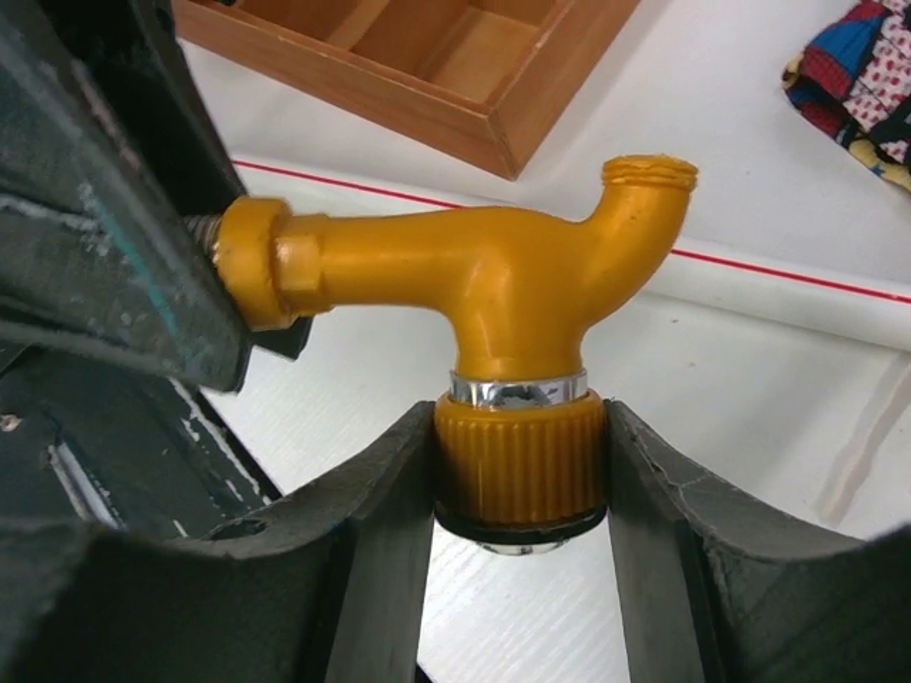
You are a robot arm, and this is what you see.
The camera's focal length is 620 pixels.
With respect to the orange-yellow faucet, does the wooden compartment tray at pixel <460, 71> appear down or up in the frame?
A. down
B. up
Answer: B
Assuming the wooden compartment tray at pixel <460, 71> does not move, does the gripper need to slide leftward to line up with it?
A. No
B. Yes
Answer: B
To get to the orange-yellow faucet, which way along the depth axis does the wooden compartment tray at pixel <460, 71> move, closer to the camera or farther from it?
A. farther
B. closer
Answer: B
